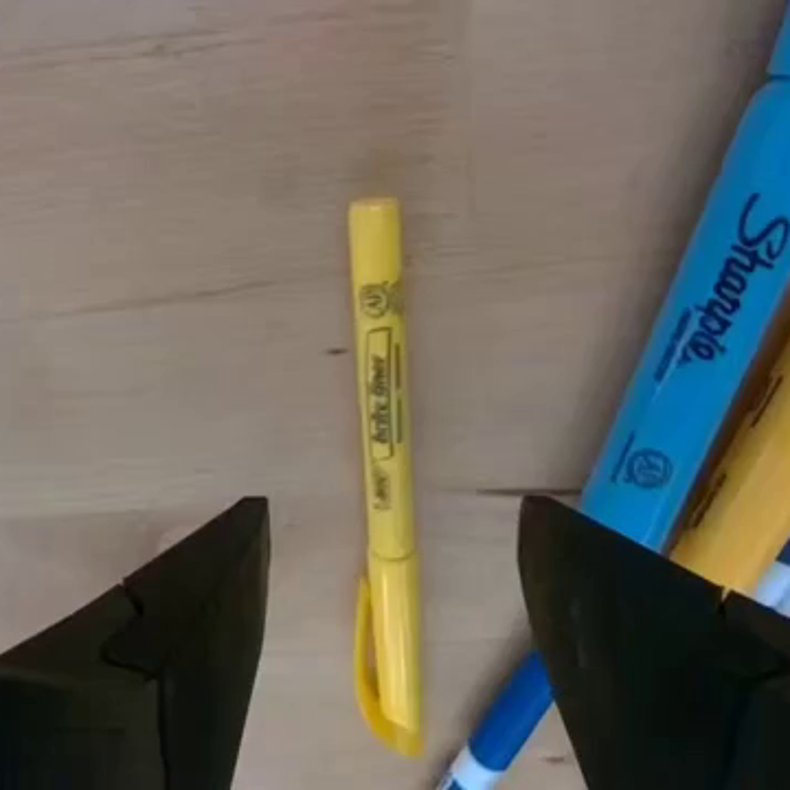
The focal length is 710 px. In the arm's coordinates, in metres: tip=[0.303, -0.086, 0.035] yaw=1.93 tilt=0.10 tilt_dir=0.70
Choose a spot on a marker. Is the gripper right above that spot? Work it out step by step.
Marker: pixel (385, 461)
Where the gripper would land: (351, 416)
Error right in the picture ≈ 0.006 m
Error up in the picture ≈ -0.009 m
Picture right, in the arm's axes = (cos(yaw), sin(yaw)) = (cos(1.93), sin(1.93)) = (-0.352, 0.936)
Picture up, in the arm's axes = (-sin(yaw), cos(yaw)) = (-0.936, -0.352)
Move = error right × picture right + error up × picture up = 0.006 × (-0.352, 0.936) + (-0.009) × (-0.936, -0.352) = (0.006, 0.009) m
New position = tip + move = (0.303, -0.086) + (0.006, 0.009) = (0.309, -0.077) m
Length of the move = √(0.006² + 0.009²) = 0.011 m
Lined up (within 0.02 m)? 0.011 < 0.02, so yes
